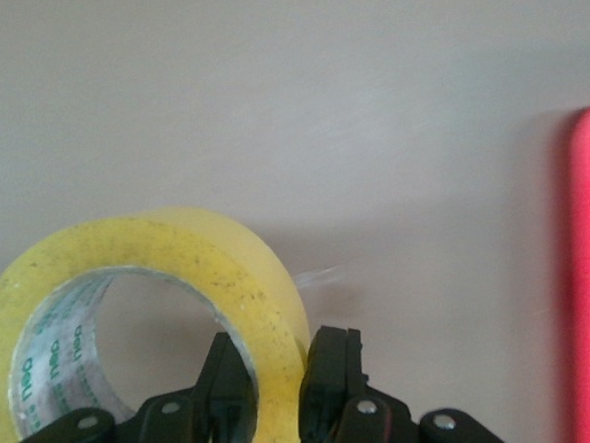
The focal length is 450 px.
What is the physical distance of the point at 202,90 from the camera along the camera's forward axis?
12.46 inches

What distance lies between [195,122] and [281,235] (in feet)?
0.335

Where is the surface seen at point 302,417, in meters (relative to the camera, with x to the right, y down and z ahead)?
(0.002, 0.054, 0.124)

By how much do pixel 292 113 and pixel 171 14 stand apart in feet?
0.358

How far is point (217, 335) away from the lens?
155 millimetres

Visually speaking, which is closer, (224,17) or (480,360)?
(224,17)

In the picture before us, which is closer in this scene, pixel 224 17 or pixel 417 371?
pixel 224 17

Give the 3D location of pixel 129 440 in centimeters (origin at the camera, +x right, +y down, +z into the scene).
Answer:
(-4.0, 5.3, 11.0)

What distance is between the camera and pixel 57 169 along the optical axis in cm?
32.1

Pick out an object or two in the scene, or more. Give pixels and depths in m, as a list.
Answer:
- roll [127, 326]: 0.331 m

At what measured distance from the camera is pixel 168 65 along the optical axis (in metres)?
0.315

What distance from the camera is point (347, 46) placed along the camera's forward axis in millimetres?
314

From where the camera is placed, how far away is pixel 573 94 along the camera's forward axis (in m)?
0.318

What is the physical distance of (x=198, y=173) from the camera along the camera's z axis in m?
0.321

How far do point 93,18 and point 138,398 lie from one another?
0.906 feet

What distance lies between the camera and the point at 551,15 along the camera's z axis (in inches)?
12.32

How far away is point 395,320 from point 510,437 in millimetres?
133
